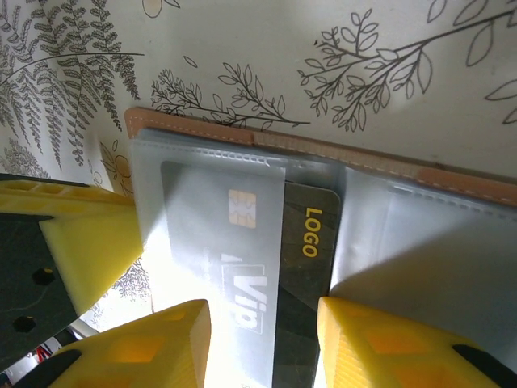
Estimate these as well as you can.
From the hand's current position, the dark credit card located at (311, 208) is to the right.
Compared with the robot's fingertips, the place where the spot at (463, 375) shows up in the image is lower.
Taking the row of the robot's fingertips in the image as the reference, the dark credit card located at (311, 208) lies above it.
